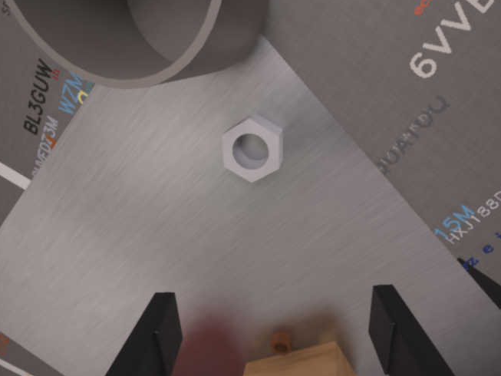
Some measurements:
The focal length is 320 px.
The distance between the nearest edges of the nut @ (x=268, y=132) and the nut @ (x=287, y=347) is 13.6 cm.
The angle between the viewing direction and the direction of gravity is 26°.
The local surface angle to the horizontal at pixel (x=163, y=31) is 0°.
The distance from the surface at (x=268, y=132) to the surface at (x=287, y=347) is 17.8 cm.
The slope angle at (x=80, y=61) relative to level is 90°.
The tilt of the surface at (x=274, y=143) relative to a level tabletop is 1°.
